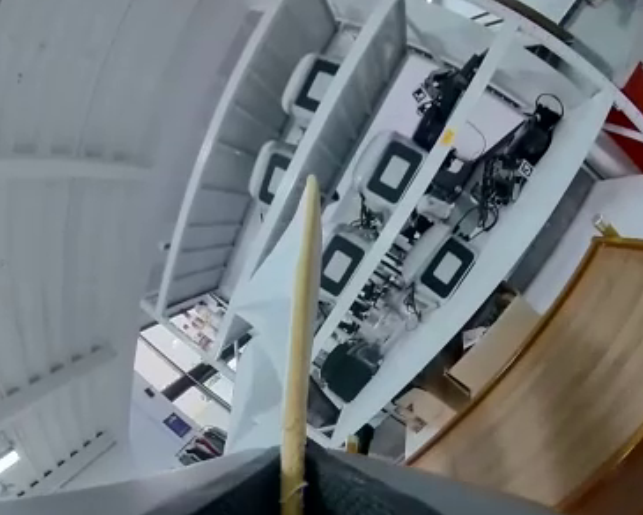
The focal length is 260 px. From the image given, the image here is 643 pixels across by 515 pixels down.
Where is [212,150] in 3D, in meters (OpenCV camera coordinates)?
(-0.469, -0.488, 1.133)

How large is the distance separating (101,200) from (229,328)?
4.921 ft

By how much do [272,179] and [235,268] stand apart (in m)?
0.860

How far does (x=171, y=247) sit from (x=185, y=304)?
1.591ft

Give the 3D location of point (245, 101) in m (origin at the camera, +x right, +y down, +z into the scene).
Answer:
(-0.333, -0.739, 1.184)

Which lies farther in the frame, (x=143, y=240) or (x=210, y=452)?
(x=210, y=452)

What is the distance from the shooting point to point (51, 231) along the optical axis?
1356mm

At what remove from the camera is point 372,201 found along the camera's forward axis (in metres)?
1.145

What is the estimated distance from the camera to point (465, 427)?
1.352 feet

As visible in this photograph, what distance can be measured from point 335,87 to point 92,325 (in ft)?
9.031

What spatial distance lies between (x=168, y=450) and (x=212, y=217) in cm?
389.3

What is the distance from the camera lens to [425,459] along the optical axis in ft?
1.443

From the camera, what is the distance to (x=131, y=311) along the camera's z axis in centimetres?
223.2

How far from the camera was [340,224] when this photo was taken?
1.147 m

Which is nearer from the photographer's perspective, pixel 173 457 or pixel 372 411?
pixel 372 411

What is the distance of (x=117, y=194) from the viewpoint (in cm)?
177.3

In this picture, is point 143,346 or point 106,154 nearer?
point 106,154

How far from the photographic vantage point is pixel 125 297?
7.153 feet

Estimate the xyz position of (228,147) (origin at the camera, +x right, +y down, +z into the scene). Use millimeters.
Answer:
(-437, -547, 1251)

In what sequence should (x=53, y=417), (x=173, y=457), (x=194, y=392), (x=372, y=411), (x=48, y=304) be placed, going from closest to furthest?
(x=372, y=411) < (x=48, y=304) < (x=53, y=417) < (x=173, y=457) < (x=194, y=392)

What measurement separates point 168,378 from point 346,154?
17.273 ft

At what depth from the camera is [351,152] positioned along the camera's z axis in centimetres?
155.8

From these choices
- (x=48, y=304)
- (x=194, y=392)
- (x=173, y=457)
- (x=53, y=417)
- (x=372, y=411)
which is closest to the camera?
(x=372, y=411)
